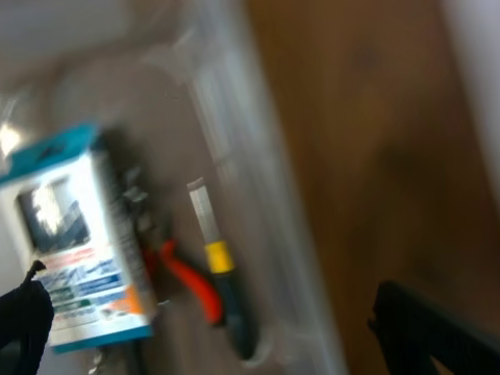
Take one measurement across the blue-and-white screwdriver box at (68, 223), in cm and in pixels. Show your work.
Real size ≈ 14.7 cm
Endpoints: (39, 142), (112, 342)
Size in pixels = √((112 − 39)² + (342 − 142)²) = 213 px
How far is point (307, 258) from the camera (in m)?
0.286
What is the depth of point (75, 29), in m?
0.251
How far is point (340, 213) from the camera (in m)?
0.286
